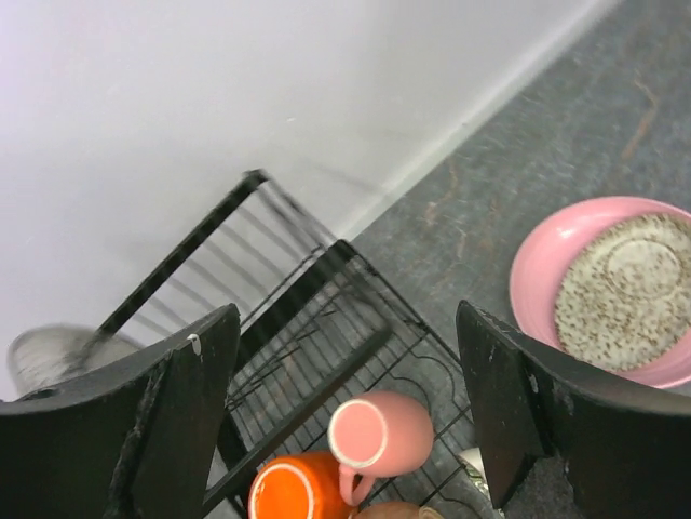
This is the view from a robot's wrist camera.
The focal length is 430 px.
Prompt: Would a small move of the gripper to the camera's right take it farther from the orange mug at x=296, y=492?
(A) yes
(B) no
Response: (A)

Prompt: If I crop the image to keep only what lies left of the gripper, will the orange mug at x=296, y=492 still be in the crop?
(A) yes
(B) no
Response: (A)

